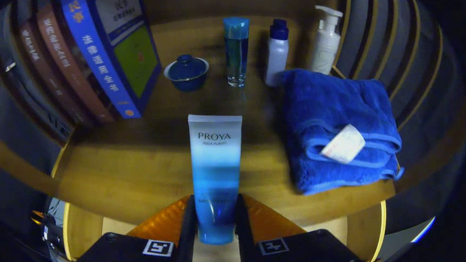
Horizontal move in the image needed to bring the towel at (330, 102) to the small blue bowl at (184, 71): left.
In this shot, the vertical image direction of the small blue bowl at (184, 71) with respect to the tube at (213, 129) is up.
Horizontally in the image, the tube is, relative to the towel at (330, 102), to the left.
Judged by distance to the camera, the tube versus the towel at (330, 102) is closer.
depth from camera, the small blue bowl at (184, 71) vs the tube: farther
